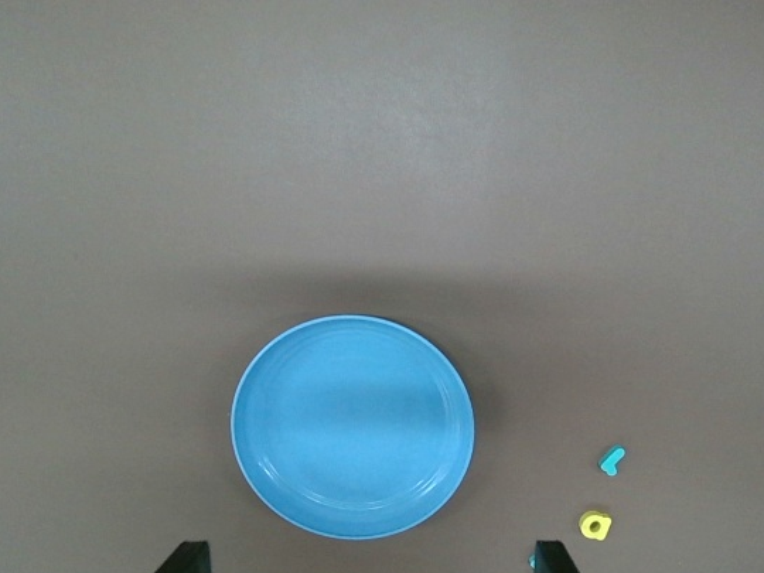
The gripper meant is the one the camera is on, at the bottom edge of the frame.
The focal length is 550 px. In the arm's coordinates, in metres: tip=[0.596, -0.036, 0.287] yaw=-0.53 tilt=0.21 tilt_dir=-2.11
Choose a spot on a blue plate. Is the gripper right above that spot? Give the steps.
Blue plate: pixel (352, 416)
Where the gripper would land: (395, 324)
Error right in the picture ≈ -0.039 m
Error up in the picture ≈ -0.084 m
Picture right, in the arm's axes = (cos(yaw), sin(yaw)) = (cos(-0.53), sin(-0.53)) = (0.863, -0.506)
Picture up, in the arm's axes = (-sin(yaw), cos(yaw)) = (0.506, 0.863)
Move = error right · picture right + error up · picture up = -0.039 · (0.863, -0.506) + (-0.084) · (0.506, 0.863) = (-0.076, -0.053) m
New position = tip + move = (0.596, -0.036) + (-0.076, -0.053) = (0.520, -0.089) m
Length of the move = √((-0.076)² + (-0.053)²) = 0.093 m
Lined up (within 0.02 m)? 0.093 ≥ 0.02, so no
